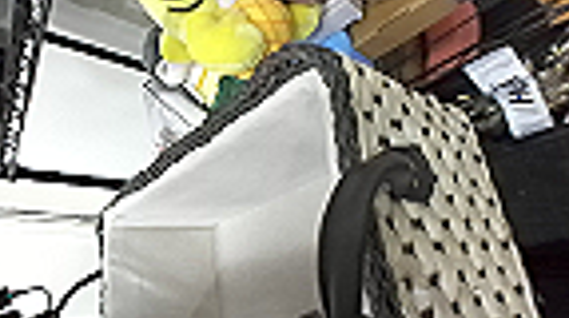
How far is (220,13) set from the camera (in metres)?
0.439

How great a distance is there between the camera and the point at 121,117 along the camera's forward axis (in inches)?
43.67

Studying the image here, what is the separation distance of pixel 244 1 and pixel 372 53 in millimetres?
192

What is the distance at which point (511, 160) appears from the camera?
2.853 ft

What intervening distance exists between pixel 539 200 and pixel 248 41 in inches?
30.72

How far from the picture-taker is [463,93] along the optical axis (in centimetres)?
57.3

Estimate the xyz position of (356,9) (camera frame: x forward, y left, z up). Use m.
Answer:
(0.464, -0.095, 0.198)

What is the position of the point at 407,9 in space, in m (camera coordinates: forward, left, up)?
(0.432, -0.152, 0.184)

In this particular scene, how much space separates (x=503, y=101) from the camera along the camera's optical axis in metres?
0.592

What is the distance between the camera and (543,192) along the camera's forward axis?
2.657 ft

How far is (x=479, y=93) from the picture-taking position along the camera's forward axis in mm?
574

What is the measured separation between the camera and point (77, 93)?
3.257ft

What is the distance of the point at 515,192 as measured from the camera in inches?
33.55

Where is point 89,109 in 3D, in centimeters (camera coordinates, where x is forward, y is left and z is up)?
(104.8, 59.6, 15.2)

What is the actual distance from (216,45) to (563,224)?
0.826 metres
